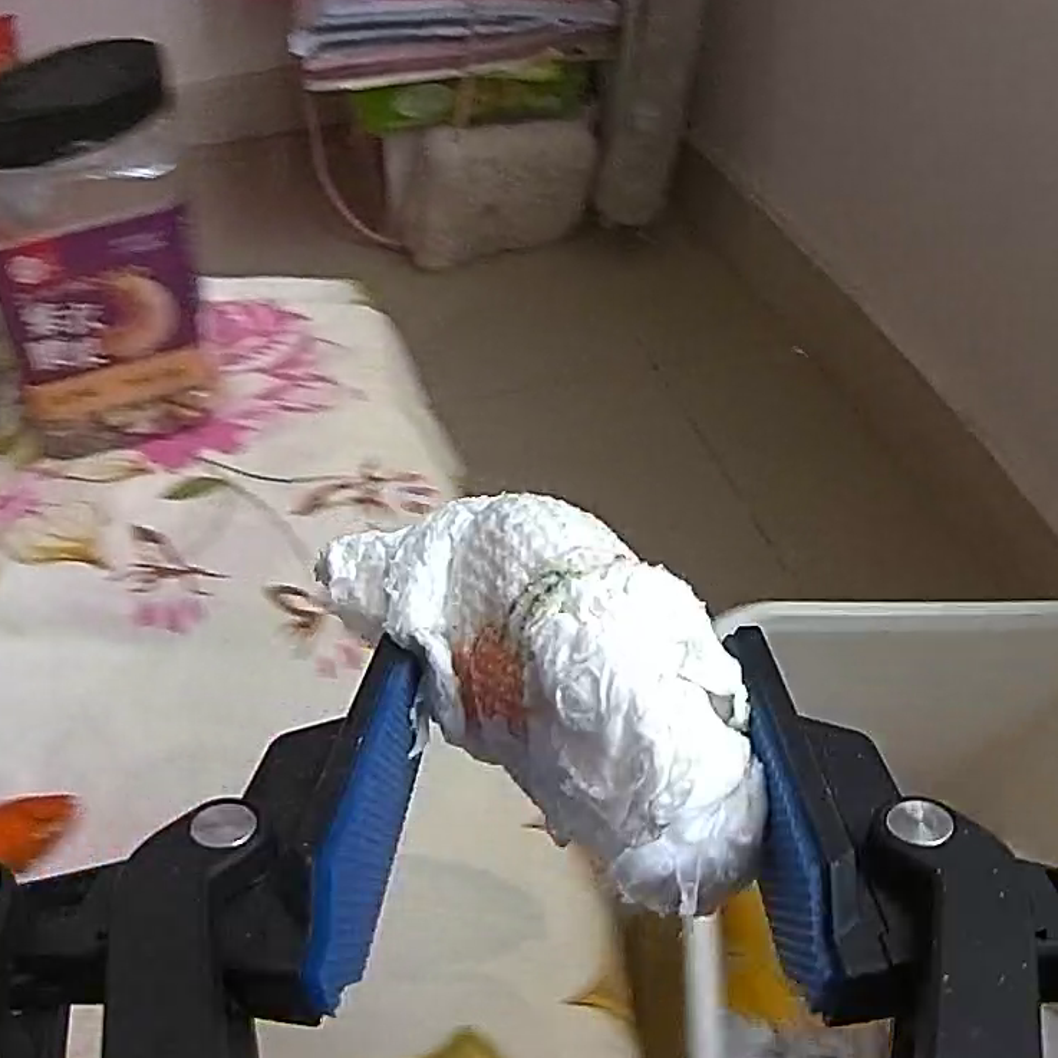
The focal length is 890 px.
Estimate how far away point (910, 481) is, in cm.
76.8
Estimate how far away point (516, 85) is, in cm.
84.8
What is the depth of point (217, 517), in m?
0.348
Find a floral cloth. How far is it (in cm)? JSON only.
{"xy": [68, 653], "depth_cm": 29.5}
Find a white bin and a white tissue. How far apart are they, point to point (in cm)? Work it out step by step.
White bin: pixel (1048, 724), depth ≈ 36.7 cm
White tissue: pixel (577, 666), depth ≈ 9.3 cm
Difference across the image ≈ 25.4 cm
Depth difference = 36.7 − 9.3 = 27.4 cm
Distance = √(difference across the image² + depth difference²) = √(25.4² + 27.4²) = 37.4 cm
